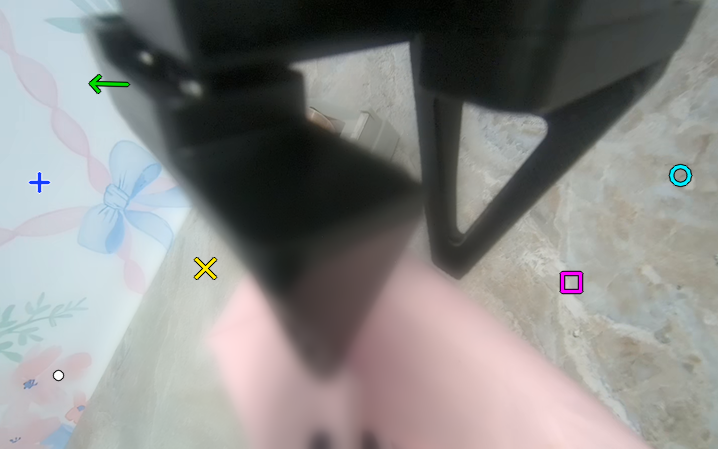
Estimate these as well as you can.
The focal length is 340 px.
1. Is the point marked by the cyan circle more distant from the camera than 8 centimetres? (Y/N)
Y
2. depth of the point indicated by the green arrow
approximately 40 centimetres
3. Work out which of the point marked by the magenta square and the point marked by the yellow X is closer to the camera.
the point marked by the magenta square
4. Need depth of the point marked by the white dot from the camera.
approximately 41 centimetres
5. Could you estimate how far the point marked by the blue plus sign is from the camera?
approximately 38 centimetres
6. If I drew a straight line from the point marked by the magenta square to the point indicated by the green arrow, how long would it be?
approximately 52 centimetres
